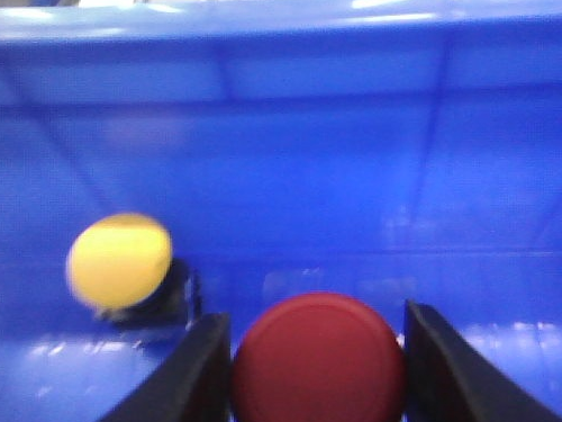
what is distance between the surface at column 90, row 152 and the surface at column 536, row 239 19.6 cm
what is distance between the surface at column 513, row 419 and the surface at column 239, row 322 20.1 cm
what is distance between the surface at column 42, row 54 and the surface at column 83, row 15 1.6 cm
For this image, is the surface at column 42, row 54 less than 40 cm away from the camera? yes
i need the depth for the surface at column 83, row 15 15.7 cm
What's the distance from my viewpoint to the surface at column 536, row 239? 25.1 cm
